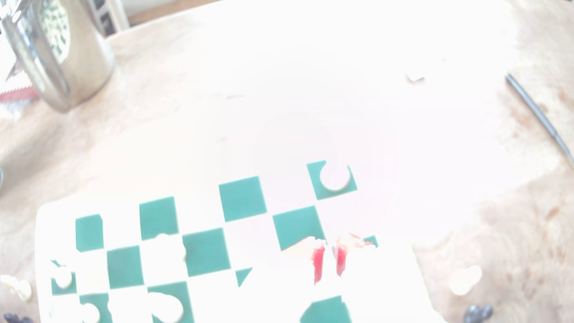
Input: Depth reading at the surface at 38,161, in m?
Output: Its depth is about 0.324 metres.
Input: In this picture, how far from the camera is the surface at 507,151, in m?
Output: Around 0.326 metres.
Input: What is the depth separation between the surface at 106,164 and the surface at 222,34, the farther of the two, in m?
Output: About 0.094 metres.
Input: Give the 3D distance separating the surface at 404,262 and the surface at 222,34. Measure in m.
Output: About 0.329 metres apart.
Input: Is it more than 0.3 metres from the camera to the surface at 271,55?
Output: yes
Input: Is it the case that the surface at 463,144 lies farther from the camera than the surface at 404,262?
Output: yes
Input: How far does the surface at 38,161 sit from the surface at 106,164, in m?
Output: Approximately 0.115 metres.
